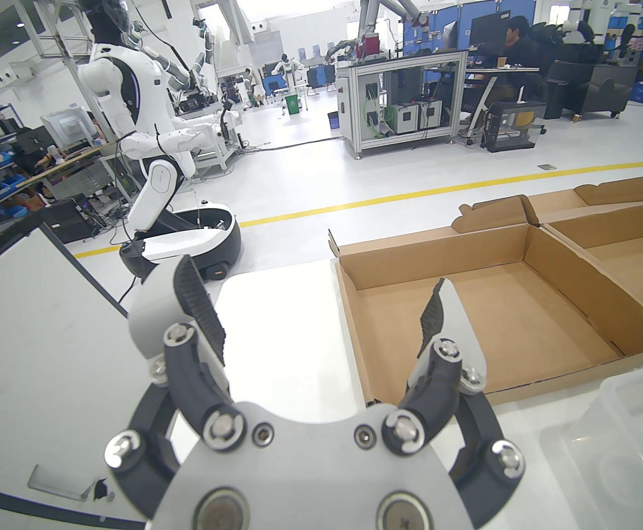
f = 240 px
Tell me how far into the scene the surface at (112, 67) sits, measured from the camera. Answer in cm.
The surface at (112, 67) sits about 87.0 cm away.
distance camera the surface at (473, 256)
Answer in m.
Its depth is about 0.384 m.
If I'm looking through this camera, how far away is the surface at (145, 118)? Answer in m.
It's 1.047 m away.
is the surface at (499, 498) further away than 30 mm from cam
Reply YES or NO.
YES
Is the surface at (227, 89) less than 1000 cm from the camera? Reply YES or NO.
YES
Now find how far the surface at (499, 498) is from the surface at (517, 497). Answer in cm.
It's about 23.6 cm.
